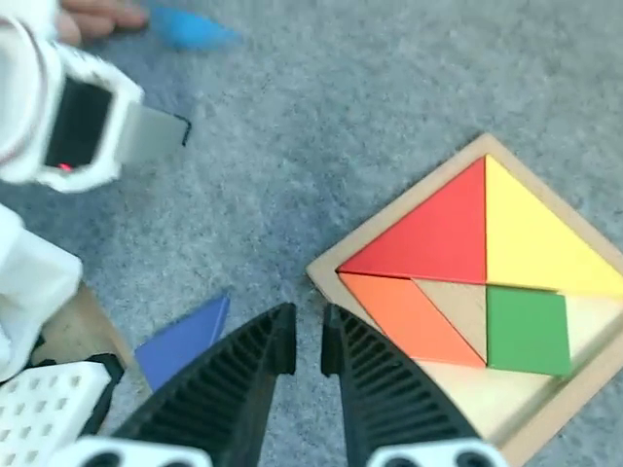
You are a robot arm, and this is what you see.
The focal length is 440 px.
**which is deeper the point at (74, 126) or the tan strip near (83, 336)**
It would be the tan strip near (83, 336).

**Checking: how far is the red triangle near (433, 238) from my camera right now? Report lengths in cm. Roughly is fine.**
I'd estimate 21cm.

**Check whether the distance from the camera to the point at (390, 254) is below 10cm. Answer yes or no.**
no

**Please tell me the depth of the yellow triangle near (535, 234) as seen from the camera. Report lengths in cm. Roughly is fine.**
The camera is 21cm from the yellow triangle near (535, 234).

